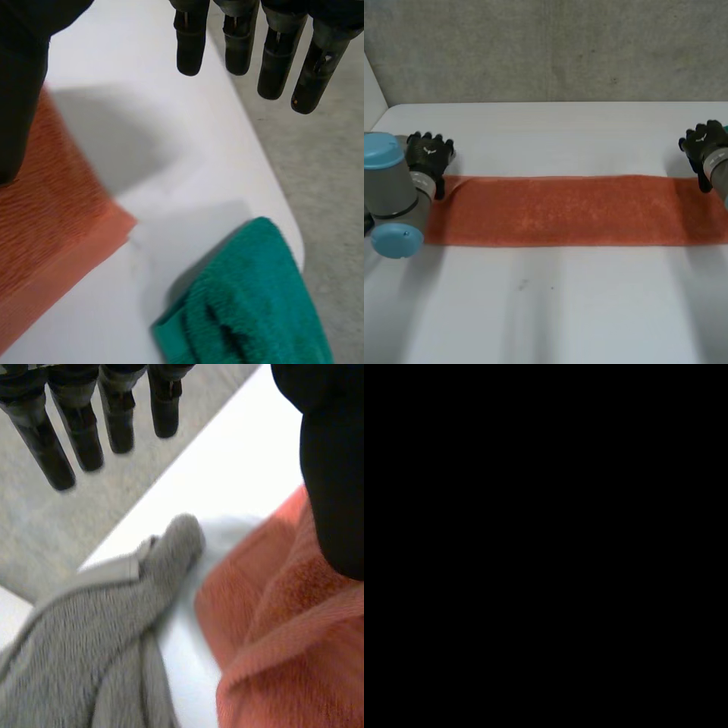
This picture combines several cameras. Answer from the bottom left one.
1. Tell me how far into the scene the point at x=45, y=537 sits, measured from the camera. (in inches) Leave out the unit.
21.3
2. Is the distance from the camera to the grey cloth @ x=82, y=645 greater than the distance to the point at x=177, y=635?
No
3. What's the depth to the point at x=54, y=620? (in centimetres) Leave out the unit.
20.2
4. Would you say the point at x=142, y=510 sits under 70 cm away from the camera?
Yes
